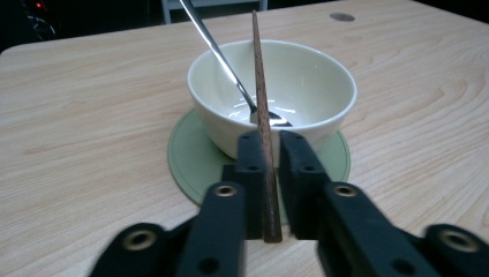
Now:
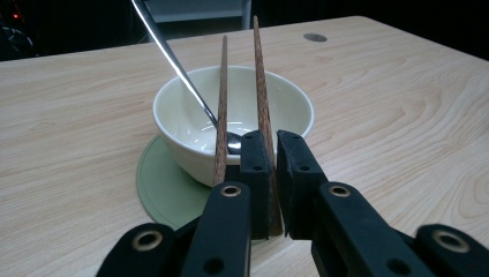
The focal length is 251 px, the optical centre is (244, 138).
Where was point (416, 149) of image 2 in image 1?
[460, 130]
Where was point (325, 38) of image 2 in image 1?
[353, 18]
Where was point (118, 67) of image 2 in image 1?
[142, 48]
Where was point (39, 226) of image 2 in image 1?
[77, 199]
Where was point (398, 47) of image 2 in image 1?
[433, 26]
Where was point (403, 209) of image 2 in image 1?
[448, 192]
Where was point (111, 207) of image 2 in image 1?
[144, 182]
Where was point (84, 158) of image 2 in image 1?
[115, 135]
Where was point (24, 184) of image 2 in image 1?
[60, 159]
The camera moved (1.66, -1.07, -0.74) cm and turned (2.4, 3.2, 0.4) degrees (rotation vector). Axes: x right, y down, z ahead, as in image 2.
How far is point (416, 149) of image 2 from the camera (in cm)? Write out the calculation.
In image 1: (460, 130)
Lens distortion: small
Corrected for the turn = (460, 130) rotated by (-2.4, -3.2, -0.4) degrees = (437, 139)
Parallax in x = 437 − 416 = 21 px
Pixels from centre = 437 − 244 = 193 px
Depth = (focal length × move right − pixels from centre × move ahead) / parallax = (251 × 1.66 − 193 × (-0.74)) / 21 = (416.66 − (-142.82)) / 21 = 559.48 / 21 = 26.6 cm
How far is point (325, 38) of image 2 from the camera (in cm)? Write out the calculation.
In image 1: (353, 18)
Lens distortion: small
Corrected for the turn = (353, 18) rotated by (-2.4, -3.2, -0.4) degrees = (334, 32)
Parallax in x = 334 − 325 = 9 px, too small to triangulate
Depth ≈ 52.0 cm
